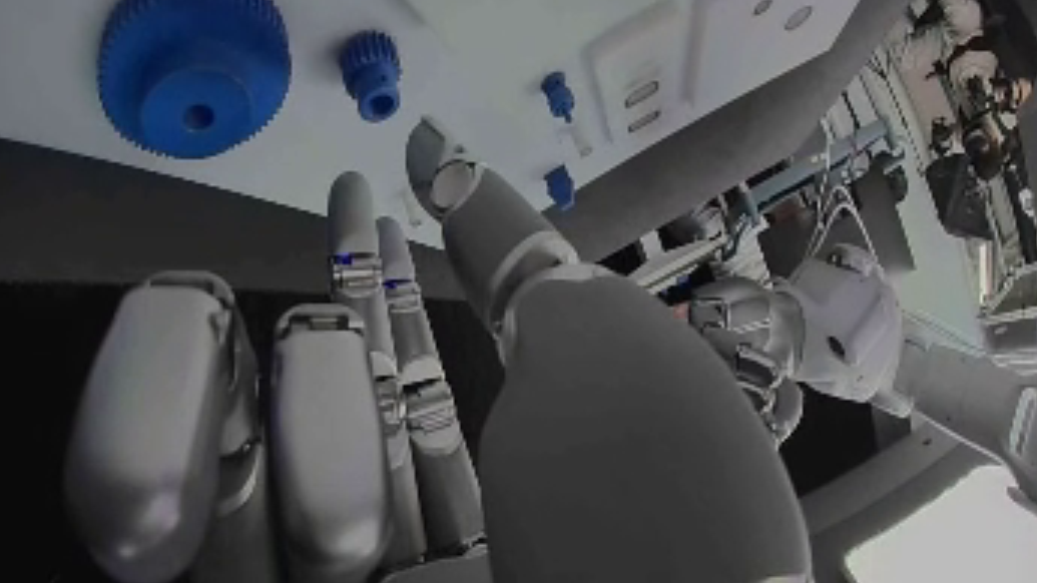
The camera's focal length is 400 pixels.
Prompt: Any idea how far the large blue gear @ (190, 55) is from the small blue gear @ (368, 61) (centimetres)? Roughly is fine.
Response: 6 centimetres.

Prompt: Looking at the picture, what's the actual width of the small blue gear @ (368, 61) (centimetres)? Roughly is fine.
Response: 2 centimetres.

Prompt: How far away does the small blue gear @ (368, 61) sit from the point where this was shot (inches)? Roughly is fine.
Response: 5 inches.

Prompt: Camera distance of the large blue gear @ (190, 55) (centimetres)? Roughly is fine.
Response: 8 centimetres.

